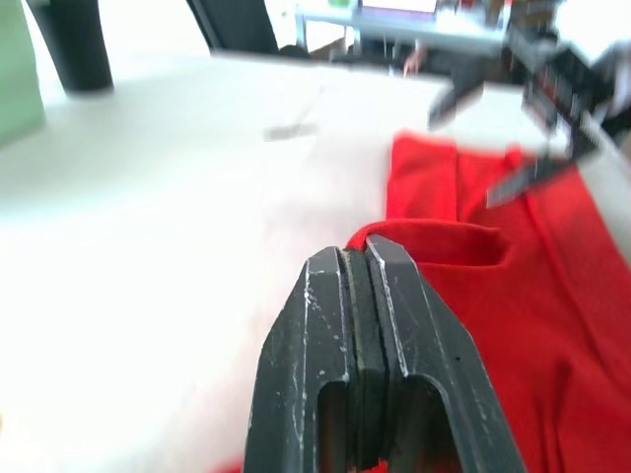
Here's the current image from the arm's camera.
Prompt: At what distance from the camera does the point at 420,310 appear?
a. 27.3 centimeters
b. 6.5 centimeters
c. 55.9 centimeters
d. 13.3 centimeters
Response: b

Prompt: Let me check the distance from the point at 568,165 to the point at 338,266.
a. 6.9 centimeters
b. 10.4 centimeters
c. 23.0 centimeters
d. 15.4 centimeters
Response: c

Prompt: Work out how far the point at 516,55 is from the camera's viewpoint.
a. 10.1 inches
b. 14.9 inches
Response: a

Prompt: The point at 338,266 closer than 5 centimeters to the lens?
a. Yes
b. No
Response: b

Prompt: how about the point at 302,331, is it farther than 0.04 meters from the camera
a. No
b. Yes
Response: b

